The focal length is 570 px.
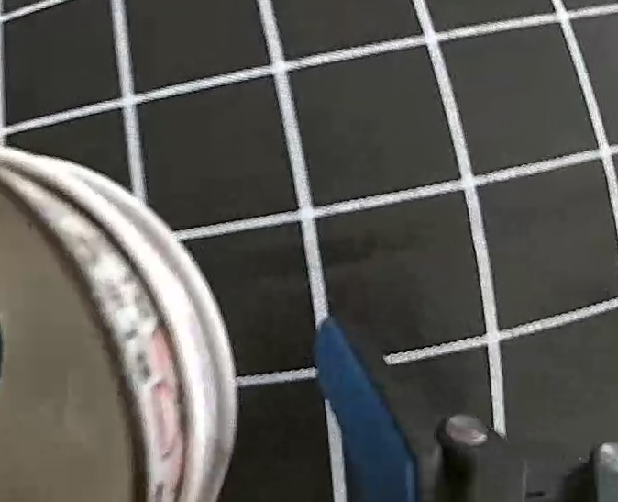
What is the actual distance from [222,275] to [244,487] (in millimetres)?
67

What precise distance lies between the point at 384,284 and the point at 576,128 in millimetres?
80

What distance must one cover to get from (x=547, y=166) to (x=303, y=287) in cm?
8.5

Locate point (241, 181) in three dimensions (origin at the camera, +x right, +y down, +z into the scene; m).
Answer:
(-0.020, -0.021, 0.169)

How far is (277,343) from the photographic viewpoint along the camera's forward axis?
0.545 ft

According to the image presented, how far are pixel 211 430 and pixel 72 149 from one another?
0.376 feet

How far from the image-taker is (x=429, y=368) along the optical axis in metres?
0.16

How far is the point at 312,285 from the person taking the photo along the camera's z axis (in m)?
0.17

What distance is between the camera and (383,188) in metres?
0.17

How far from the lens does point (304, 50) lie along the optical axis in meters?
0.17

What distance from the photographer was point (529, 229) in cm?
16.4

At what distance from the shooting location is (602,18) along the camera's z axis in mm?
166

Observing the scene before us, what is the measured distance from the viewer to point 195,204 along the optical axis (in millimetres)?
169

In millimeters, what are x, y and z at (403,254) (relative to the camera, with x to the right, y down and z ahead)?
(28, 2, 166)

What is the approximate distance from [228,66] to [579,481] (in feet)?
0.49

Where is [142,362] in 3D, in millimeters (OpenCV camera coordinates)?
(-24, 17, 81)

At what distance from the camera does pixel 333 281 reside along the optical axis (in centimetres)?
16.6

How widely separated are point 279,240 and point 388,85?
0.06 meters
